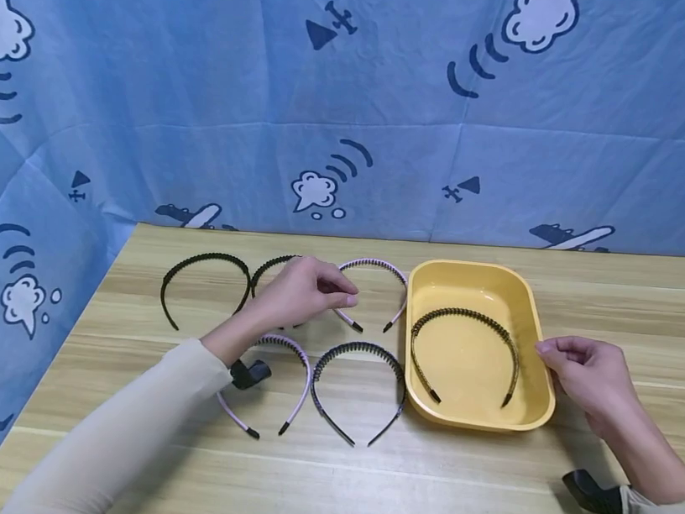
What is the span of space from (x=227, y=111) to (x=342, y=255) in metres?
0.306

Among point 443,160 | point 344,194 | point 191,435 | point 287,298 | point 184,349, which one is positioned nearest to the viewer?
point 184,349

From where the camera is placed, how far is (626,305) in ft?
2.016

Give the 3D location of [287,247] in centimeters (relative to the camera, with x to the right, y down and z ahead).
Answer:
(-9.6, -1.8, 69.0)

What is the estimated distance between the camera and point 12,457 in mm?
464

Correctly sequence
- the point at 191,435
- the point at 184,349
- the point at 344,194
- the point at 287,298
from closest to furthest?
1. the point at 184,349
2. the point at 287,298
3. the point at 191,435
4. the point at 344,194

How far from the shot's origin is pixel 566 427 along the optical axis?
19.71 inches

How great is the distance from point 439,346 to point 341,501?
0.781ft

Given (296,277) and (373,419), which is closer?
(296,277)

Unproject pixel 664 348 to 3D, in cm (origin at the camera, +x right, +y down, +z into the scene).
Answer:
(43.5, 13.7, 56.7)

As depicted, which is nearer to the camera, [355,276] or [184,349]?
[184,349]

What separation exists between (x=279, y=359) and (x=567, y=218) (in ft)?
1.613

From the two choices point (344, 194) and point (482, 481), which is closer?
point (482, 481)

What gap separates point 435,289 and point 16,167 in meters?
0.593

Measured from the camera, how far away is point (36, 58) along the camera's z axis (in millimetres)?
476

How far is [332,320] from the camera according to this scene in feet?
1.911

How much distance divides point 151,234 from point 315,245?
301mm

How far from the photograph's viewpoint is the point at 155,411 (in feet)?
1.158

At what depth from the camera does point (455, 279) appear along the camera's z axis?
0.593 meters

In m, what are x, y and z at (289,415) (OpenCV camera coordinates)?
(-0.067, 0.218, 0.501)

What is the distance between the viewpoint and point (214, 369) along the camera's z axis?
385mm

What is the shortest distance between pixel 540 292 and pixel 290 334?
1.270ft

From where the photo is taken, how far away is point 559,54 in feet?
1.475
